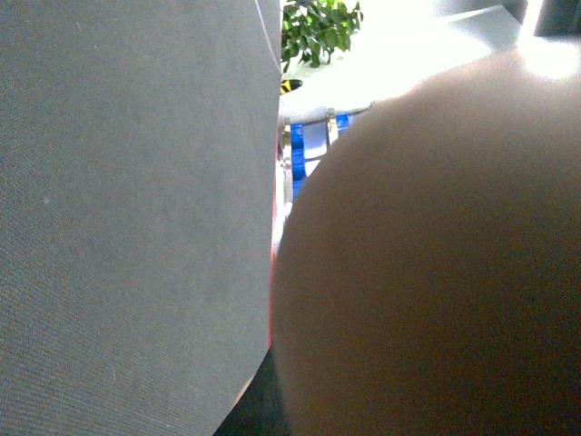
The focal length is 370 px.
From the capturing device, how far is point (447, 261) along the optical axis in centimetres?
6.1

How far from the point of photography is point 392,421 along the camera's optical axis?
0.214 feet

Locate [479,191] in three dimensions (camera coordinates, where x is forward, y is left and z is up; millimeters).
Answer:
(61, -30, 6)

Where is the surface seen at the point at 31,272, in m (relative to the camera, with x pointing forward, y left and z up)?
(0.205, 0.153, -0.026)

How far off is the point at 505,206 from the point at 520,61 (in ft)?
0.108

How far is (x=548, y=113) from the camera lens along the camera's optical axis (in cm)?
6.3

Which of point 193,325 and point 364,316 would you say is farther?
point 193,325

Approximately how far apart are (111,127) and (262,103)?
635mm

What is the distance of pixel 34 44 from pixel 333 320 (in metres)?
0.279

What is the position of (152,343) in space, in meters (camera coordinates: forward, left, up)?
(0.301, 0.123, -0.098)

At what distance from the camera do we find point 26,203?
0.210 m

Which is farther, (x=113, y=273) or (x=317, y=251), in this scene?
(x=113, y=273)

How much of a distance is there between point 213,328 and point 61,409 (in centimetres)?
21.2

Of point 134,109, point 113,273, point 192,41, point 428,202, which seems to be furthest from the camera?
point 192,41

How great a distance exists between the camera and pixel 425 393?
0.203 ft

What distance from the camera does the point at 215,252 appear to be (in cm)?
46.5

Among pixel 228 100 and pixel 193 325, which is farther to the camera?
pixel 228 100

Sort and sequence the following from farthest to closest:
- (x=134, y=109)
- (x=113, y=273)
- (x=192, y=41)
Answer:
(x=192, y=41) > (x=134, y=109) > (x=113, y=273)

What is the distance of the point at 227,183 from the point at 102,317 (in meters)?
0.330

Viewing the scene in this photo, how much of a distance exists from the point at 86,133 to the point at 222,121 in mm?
335

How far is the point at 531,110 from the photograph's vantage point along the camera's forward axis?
64mm

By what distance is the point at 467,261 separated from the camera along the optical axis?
2.36 inches

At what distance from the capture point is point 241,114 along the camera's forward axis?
0.696m
